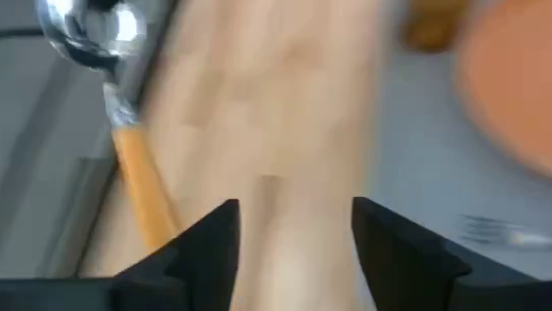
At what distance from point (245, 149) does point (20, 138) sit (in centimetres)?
195.9

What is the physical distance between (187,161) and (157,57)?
0.187m

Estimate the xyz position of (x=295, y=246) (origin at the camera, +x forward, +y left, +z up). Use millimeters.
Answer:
(355, -20, -97)

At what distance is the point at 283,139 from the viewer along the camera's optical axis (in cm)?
40.8

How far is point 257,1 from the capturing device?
0.507m

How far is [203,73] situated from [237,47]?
0.062 m

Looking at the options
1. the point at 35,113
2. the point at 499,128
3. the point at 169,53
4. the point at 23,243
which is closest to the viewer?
the point at 499,128

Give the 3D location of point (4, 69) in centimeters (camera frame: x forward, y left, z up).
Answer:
(208.3, 177.6, 56.3)

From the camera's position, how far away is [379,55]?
1.360ft

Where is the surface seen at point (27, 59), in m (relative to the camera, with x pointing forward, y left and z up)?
(2.055, 1.602, 0.620)

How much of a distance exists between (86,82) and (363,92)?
1.863 meters

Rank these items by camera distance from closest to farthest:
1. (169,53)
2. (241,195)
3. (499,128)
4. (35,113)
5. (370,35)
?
(499,128) → (241,195) → (370,35) → (169,53) → (35,113)

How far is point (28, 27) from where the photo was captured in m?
2.188

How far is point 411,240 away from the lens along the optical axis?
0.245ft

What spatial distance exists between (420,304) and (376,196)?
11.59 inches

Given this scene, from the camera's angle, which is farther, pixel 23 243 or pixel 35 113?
pixel 35 113

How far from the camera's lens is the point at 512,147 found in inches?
12.17

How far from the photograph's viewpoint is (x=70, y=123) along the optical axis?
5.669 feet

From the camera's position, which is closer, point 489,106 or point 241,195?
point 489,106

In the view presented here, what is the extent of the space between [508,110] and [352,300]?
239 millimetres

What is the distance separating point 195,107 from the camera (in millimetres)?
463

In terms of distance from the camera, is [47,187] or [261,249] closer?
[261,249]

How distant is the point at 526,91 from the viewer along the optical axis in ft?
1.126
